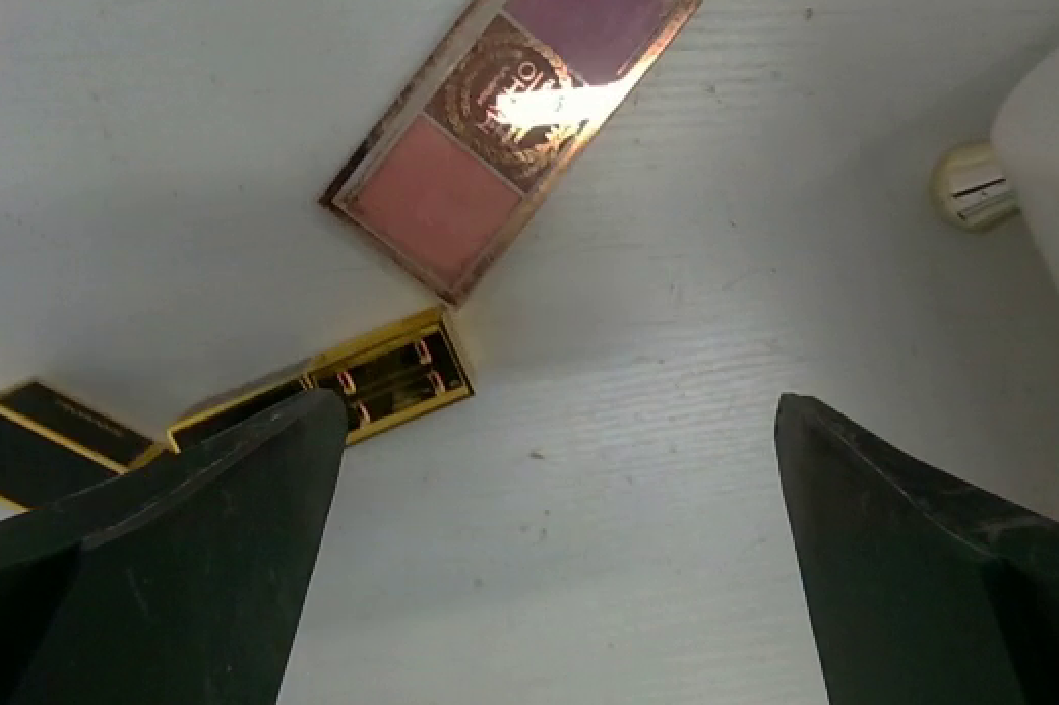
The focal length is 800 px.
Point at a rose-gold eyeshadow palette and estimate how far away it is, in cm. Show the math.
Pixel: (580, 9)
Edges: (444, 39), (584, 148)
Span in the image = sqrt((584 - 444)^2 + (148 - 39)^2) = 177 px
Real span ≈ 4.6 cm
Distance from the camera = focal length * real span / span in the image = 800 * 4.6 / 177 = 20.8 cm
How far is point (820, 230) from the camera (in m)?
0.232
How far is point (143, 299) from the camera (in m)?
0.209
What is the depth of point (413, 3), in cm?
20.5
